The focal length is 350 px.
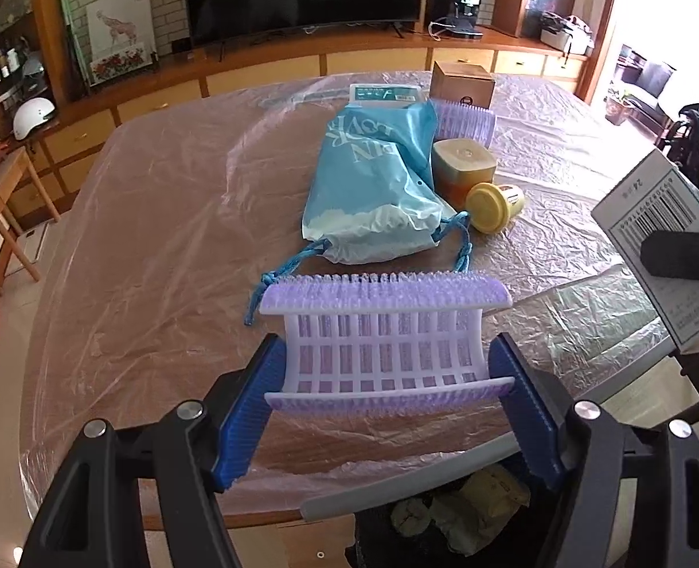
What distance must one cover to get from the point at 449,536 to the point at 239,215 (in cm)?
44.1

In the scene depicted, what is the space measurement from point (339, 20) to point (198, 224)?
1.789 meters

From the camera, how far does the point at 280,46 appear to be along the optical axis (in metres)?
1.406

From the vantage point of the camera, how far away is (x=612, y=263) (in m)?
0.216

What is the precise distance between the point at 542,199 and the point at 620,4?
2715 millimetres

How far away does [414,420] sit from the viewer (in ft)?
0.531

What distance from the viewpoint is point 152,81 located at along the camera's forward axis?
1258 mm

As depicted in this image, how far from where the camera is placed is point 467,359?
102mm

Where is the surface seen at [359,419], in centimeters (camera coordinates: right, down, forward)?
(0.4, 6.6, 16.3)

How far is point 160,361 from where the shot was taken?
0.179 meters

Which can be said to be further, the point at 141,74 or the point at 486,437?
the point at 141,74

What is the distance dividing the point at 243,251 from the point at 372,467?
0.510ft

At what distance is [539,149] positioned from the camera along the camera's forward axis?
0.309 m

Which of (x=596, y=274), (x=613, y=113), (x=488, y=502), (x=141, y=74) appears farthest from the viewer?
(x=613, y=113)

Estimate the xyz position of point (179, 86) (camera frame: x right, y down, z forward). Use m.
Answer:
(-0.812, -0.881, 1.300)

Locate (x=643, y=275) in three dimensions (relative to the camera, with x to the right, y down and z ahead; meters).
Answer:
(0.121, -0.001, 0.109)

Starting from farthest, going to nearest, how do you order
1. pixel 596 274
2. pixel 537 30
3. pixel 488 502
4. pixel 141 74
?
1. pixel 537 30
2. pixel 141 74
3. pixel 488 502
4. pixel 596 274

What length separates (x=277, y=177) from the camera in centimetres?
27.4

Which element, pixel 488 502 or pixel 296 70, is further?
pixel 296 70

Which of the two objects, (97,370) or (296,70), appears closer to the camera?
(97,370)

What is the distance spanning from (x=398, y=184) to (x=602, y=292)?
164mm

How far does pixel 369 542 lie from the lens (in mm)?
226

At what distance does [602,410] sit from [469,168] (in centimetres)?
19.9
